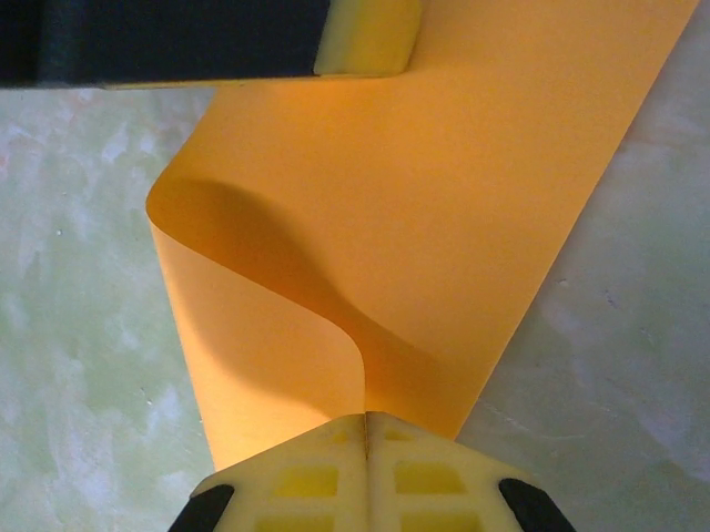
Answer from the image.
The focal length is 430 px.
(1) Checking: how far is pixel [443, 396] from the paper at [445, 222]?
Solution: Around 1.5 inches.
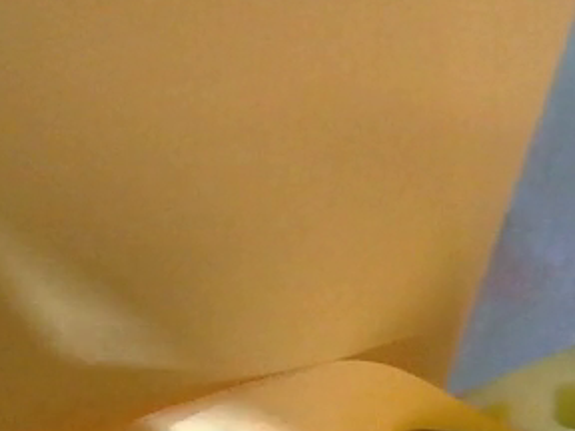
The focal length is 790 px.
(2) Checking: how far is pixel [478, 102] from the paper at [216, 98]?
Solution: Around 2.2 inches.
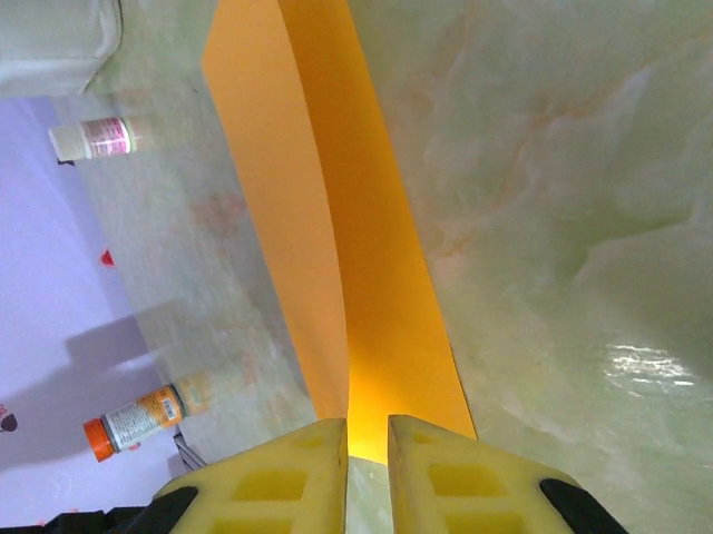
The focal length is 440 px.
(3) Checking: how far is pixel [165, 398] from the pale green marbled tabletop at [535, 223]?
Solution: Around 22.4 inches.
